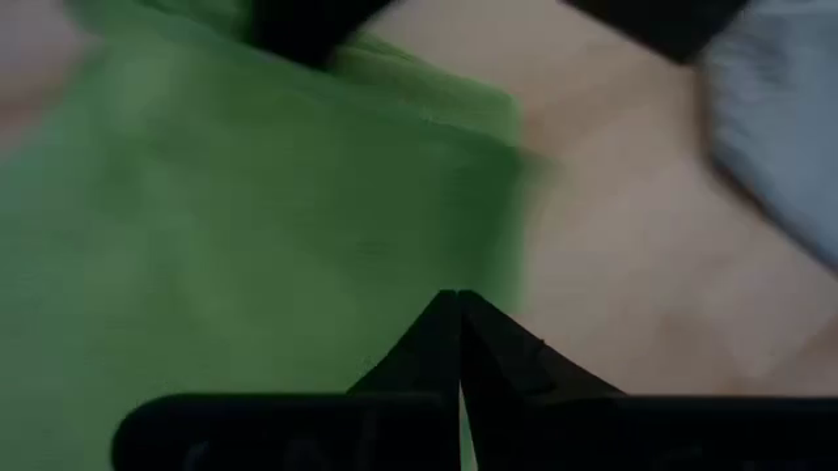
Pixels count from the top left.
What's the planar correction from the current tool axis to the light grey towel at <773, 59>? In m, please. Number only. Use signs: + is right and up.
0.130, 0.066
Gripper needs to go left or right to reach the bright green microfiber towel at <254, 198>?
left
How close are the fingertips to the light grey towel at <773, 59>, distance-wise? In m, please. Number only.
0.169
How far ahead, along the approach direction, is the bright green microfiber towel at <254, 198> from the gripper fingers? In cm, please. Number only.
3.5
